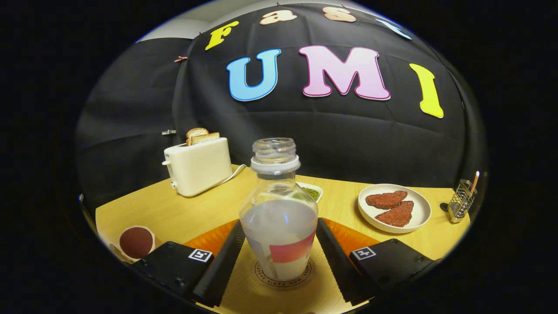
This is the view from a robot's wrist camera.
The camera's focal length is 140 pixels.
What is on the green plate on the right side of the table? The plate is white, not green; it holds reddish-brown pieces of food.
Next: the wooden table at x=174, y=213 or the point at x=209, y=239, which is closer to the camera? point at x=209, y=239
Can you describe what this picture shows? A gripper is positioned around a clear bottle on a light wooden table with a white toaster and a plate of reddish-brown food, in front of a black backdrop with colorful letters.
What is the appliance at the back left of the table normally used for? Toasting bread.
